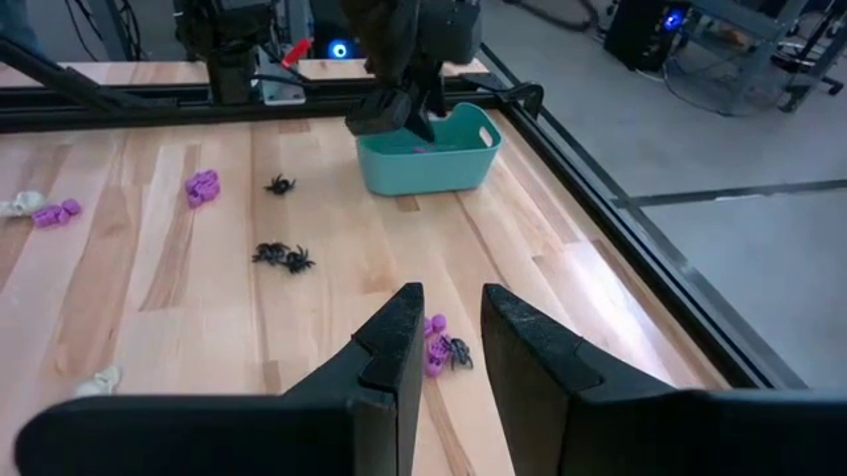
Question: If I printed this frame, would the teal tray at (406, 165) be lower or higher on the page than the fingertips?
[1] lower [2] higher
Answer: [2] higher

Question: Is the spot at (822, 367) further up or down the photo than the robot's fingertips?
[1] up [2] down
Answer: [2] down

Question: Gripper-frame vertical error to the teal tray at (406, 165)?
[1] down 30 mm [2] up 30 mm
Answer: [1] down 30 mm

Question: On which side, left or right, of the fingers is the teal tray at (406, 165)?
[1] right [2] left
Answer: [2] left

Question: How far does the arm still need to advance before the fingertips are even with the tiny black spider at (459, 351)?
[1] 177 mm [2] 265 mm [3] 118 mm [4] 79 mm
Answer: [1] 177 mm

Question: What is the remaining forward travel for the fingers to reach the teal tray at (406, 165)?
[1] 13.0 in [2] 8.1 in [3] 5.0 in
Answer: [1] 13.0 in

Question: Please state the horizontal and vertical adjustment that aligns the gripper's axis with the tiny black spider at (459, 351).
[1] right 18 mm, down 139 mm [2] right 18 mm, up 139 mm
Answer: [1] right 18 mm, down 139 mm

